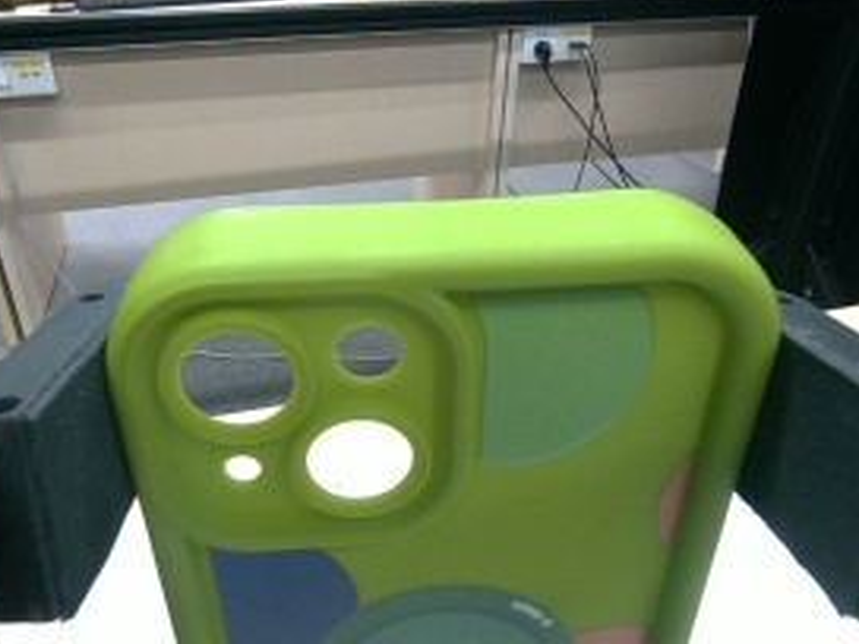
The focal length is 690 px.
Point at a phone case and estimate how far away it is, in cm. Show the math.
Pixel: (465, 494)
Opposite edges: (118, 416), (753, 416)
Size in the image = 753 − 118 = 635 px
True size ≈ 7.4 cm
Distance = focal length × true size ÷ size in the image = 690 × 7.4 ÷ 635 = 8.0 cm
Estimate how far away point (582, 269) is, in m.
0.072
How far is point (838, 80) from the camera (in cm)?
126.2
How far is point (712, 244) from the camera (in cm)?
7.3
